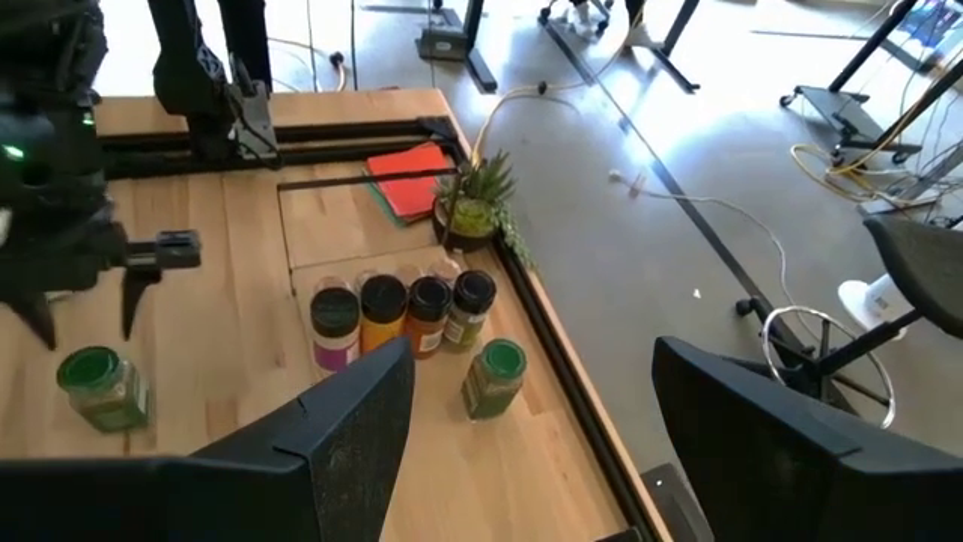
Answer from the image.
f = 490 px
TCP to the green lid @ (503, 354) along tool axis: 31.3cm.
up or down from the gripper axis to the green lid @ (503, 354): Down.
